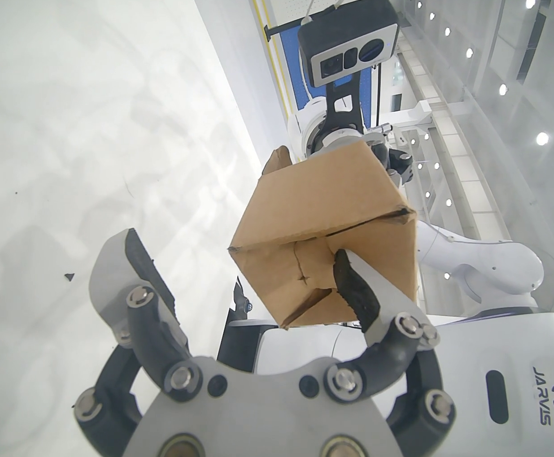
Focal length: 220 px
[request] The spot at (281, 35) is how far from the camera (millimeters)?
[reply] 2392 mm
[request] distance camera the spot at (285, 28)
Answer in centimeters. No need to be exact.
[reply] 225 cm
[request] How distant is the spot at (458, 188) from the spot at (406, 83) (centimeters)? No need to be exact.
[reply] 310 cm
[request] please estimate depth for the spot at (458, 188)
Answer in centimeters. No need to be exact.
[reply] 471 cm
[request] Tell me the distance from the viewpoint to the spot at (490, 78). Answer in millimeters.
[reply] 4125 mm
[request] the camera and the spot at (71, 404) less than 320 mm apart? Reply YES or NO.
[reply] YES
